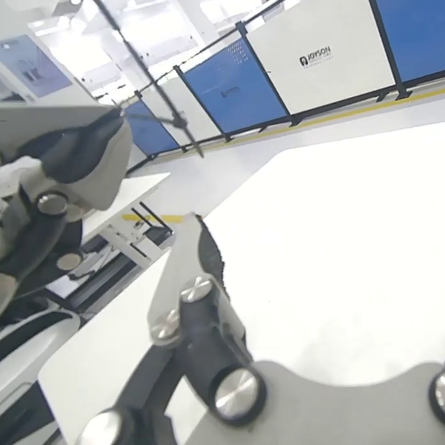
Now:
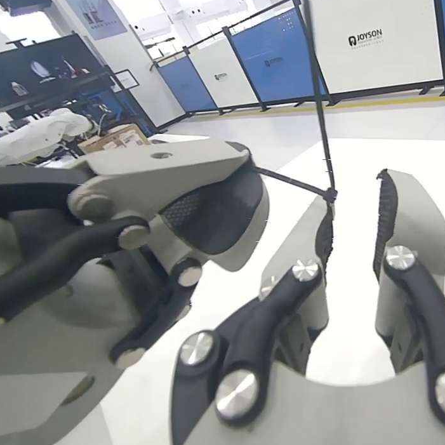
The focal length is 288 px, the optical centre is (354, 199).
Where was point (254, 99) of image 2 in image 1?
[217, 131]
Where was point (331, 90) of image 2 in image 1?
[291, 111]
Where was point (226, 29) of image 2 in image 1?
[177, 67]
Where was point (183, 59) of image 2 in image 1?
[137, 103]
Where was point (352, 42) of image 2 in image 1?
[304, 62]
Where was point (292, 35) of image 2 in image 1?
[244, 64]
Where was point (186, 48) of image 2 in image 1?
[138, 92]
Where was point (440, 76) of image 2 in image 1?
[392, 82]
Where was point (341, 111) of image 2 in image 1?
[305, 129]
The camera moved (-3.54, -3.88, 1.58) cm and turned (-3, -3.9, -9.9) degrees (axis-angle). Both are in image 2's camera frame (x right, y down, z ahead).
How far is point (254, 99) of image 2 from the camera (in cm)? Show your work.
In image 1: (217, 131)
Lens distortion: small
Without the rotation = (217, 131) rotated by (3, 3.9, 9.9) degrees = (253, 96)
Disparity in y = 96 - 99 = -3 px, too small to triangulate
Estimated depth: about 380.9 cm
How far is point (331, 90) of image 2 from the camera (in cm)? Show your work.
In image 1: (291, 111)
Lens distortion: small
Without the rotation = (291, 111) rotated by (3, 3.9, 9.9) degrees = (328, 87)
Disparity in x = 328 - 331 = -3 px, too small to triangulate
Estimated depth: about 307.5 cm
